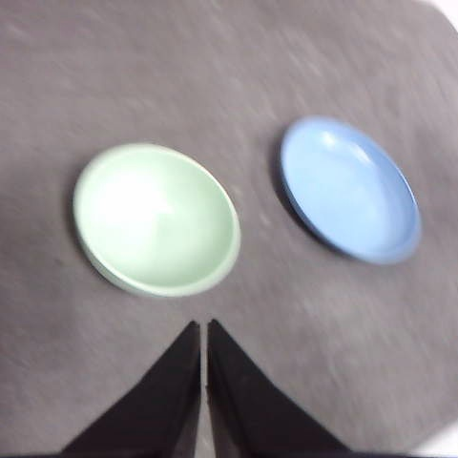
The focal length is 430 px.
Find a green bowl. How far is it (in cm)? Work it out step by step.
Position in the image: (157, 224)
Opposite edges: (75, 220), (238, 220)
Apparent span = 238 − 75 = 163 px
Actual span ≈ 13.9 cm
Distance from the camera = focal length × actual span ÷ apparent span = 430 × 13.9 ÷ 163 = 36.7 cm
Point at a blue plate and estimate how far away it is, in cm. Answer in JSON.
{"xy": [348, 191], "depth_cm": 55.1}
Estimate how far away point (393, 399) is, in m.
0.429
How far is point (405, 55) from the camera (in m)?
0.819
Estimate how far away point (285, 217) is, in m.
0.486
